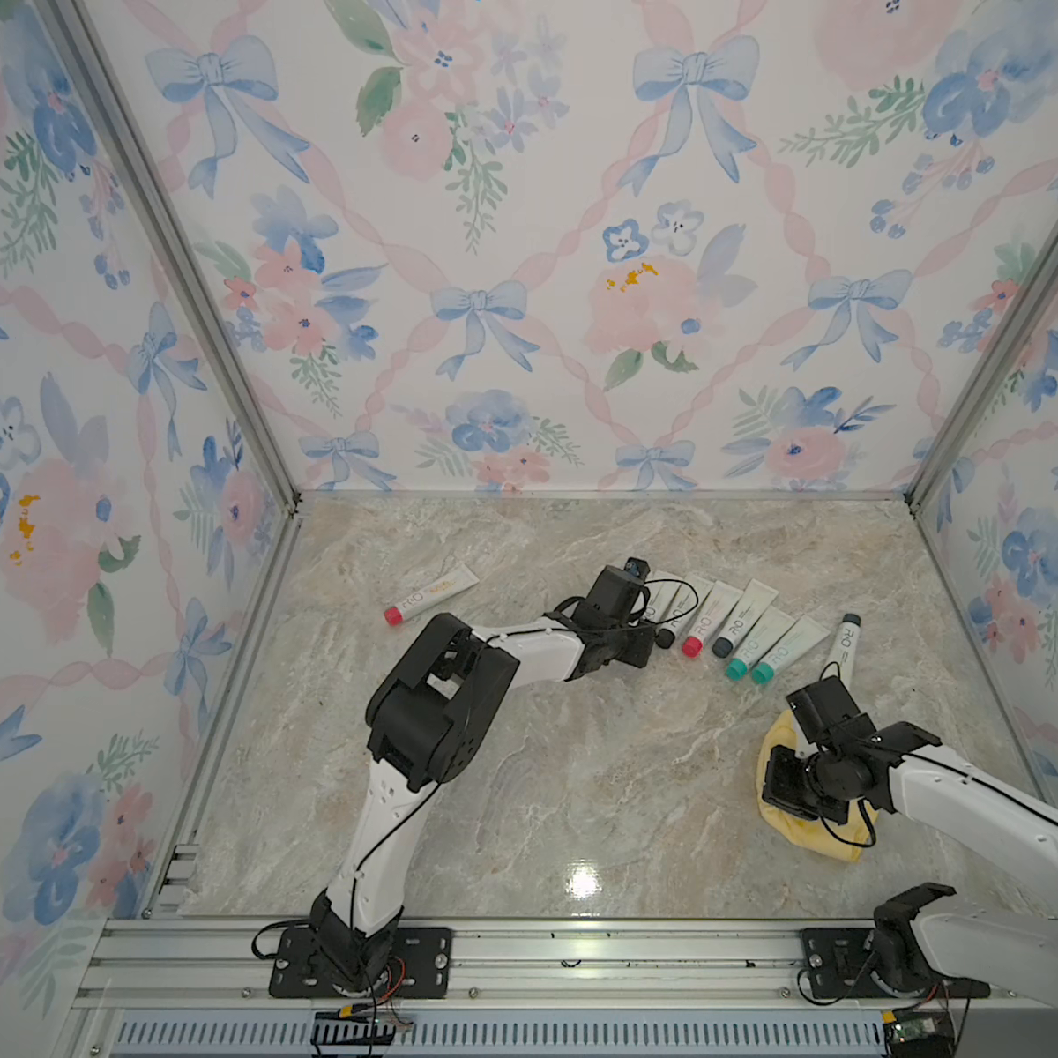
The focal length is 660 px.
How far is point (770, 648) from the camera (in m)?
1.015
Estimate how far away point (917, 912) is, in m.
0.648
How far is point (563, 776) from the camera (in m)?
0.901
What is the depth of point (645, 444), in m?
1.188
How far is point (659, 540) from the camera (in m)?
1.168
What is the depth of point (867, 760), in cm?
63.6
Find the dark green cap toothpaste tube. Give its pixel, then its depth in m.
(758, 595), 1.090 m
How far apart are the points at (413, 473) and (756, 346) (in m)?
0.638
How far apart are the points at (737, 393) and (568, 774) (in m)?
0.671
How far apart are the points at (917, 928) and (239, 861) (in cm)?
77.6
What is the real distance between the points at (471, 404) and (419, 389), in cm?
8.8
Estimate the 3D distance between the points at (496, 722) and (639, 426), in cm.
72.2
